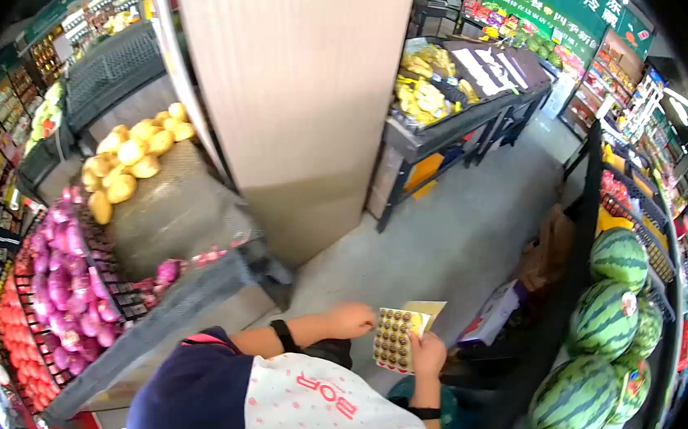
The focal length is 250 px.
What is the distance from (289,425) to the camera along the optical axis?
153mm

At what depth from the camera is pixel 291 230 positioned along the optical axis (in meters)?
0.949

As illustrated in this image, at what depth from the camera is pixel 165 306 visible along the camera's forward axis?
440 millimetres

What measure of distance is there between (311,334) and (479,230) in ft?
6.910

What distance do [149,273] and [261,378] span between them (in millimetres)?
517

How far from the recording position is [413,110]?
0.855 meters

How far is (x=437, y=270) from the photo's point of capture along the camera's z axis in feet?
4.852

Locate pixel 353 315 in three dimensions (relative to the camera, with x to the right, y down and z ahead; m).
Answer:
(0.017, 0.176, 0.421)

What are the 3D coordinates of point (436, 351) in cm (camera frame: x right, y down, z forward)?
(18.0, 25.4, 40.6)

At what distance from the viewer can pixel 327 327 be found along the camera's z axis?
38.7 cm

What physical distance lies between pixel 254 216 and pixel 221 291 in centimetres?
23.4

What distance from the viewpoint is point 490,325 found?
1.061 meters

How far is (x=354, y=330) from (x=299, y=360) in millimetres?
176

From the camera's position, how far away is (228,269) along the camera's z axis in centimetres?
53.6

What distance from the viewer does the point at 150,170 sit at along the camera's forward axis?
0.523 meters

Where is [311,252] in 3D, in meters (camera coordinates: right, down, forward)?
(-0.167, 0.191, 1.278)
